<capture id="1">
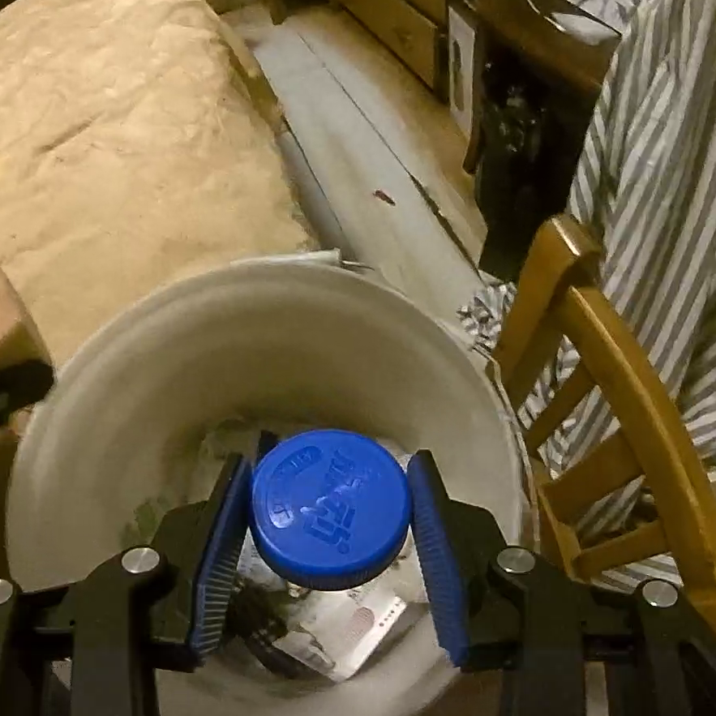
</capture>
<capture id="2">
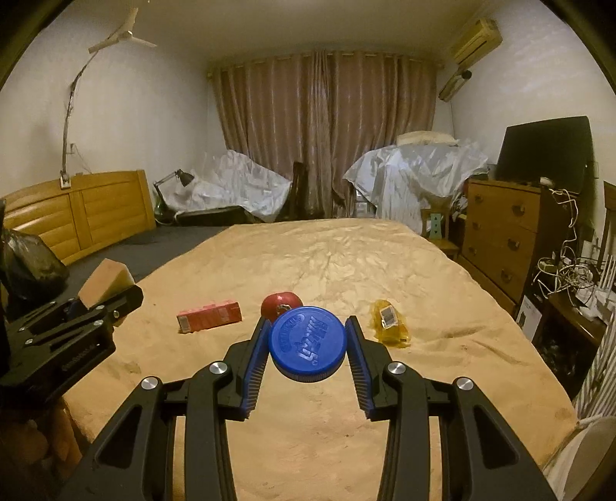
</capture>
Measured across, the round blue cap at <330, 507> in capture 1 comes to 34 mm.
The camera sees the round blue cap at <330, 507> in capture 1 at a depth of 100 mm.
